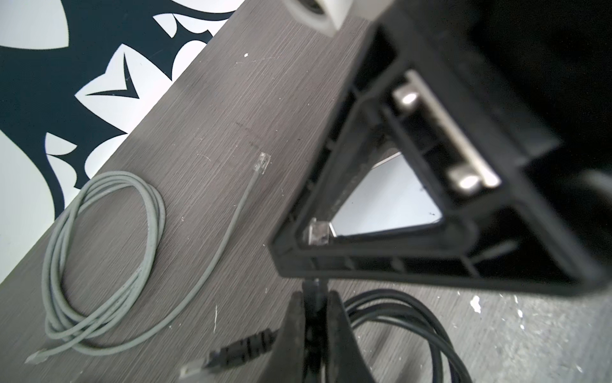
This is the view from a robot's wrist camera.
- Which is farther from the spot the photo was taken from, the spot at (x=178, y=185) or the spot at (x=169, y=20)?
- the spot at (x=169, y=20)
- Of the spot at (x=208, y=41) and the spot at (x=244, y=82), which one is farther from the camera?
- the spot at (x=208, y=41)
- The spot at (x=330, y=344) is how far from the spot at (x=214, y=293)?
- 21.1 cm
- Estimate depth: the spot at (x=153, y=240).
- 25.8 cm
- what depth is the spot at (x=330, y=344) at
- 6.6 cm
- does the camera sit more than 50 cm from the spot at (x=214, y=293)
Write 1 for yes and 0 for no.
- 0
